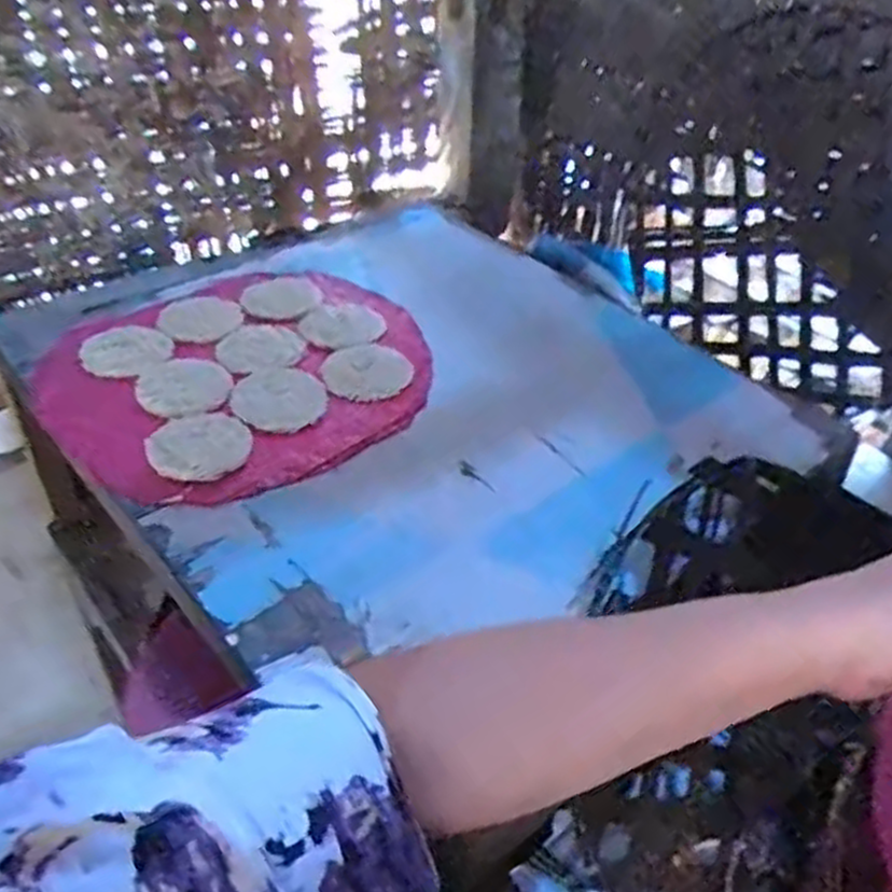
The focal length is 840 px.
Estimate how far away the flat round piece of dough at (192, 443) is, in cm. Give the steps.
Endpoints: (145, 455), (253, 439)
True size ≈ 8.8 cm
Size in the image = sqrt((253 - 145)^2 + (455 - 439)^2) = 109 px
Depth = focal length * true size / size in the image = 840 * 8.8 / 109 = 67.8 cm
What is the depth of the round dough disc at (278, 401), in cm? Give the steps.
Endpoints: (229, 400), (328, 400)
True size ≈ 8.7 cm
Size in the image = 328 - 229 = 99 px
Depth = focal length * true size / size in the image = 840 * 8.7 / 99 = 73.8 cm
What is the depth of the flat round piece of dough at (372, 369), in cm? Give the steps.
Endpoints: (322, 380), (414, 366)
True size ≈ 8.5 cm
Size in the image = sqrt((414 - 322)^2 + (380 - 366)^2) = 93 px
Depth = focal length * true size / size in the image = 840 * 8.5 / 93 = 76.8 cm
